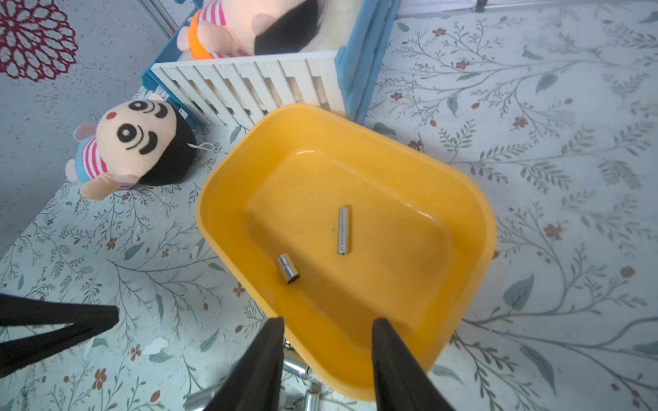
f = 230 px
Is 80 millimeters forward too short, in the sense that the gripper's fingertips would stop short of the short screw @ (288, 268)? Yes or no?
yes

If you had to move the short screw @ (288, 268) by hand to line it up with the gripper, which sideways direction in the image would you move it?
right

Quick check: is the hand left or right of the slim screw @ (343, 230) in the frame?
left

